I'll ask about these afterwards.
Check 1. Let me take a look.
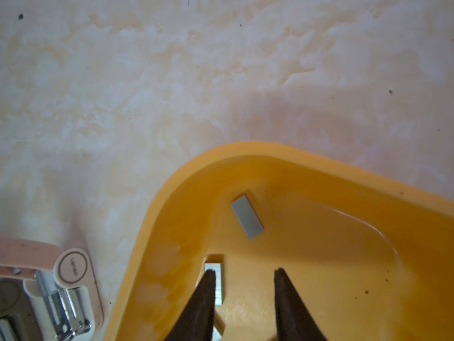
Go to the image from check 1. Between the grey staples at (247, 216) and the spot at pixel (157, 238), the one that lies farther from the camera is the grey staples at (247, 216).
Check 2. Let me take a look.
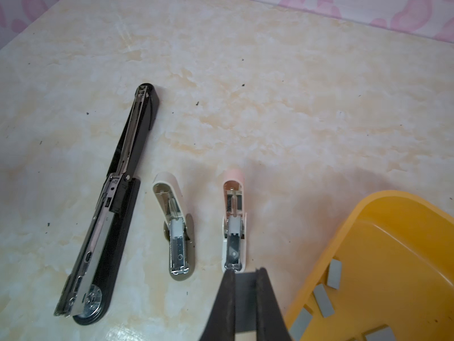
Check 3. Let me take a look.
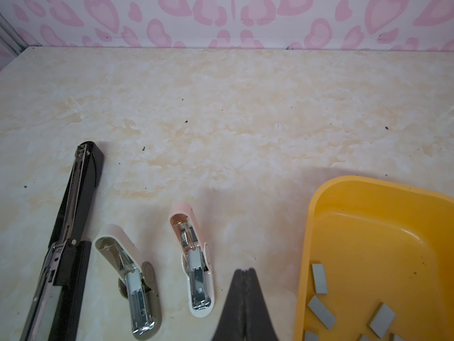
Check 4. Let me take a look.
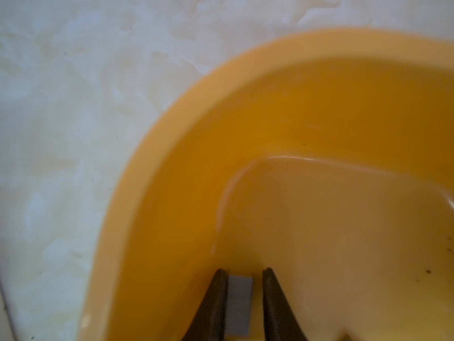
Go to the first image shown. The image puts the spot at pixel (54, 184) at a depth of 176 millimeters.
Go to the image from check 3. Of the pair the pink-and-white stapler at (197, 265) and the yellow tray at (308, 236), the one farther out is the pink-and-white stapler.
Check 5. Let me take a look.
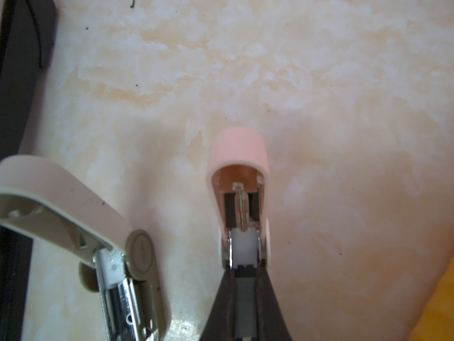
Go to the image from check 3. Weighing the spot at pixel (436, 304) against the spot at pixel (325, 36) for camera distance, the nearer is the spot at pixel (436, 304).
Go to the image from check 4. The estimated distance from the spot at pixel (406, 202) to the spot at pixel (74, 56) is 188 millimeters.
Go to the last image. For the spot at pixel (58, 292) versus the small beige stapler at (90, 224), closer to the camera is the small beige stapler at (90, 224).
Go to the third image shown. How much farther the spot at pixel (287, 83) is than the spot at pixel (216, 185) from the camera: 87 millimeters.
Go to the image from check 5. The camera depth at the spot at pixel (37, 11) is 154 millimeters.
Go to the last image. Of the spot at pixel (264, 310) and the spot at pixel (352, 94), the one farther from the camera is the spot at pixel (352, 94).
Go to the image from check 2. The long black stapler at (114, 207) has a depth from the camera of 234 millimeters.
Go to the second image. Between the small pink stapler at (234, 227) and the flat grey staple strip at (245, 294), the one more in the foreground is the flat grey staple strip.
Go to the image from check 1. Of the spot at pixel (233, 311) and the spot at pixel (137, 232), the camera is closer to the spot at pixel (233, 311).
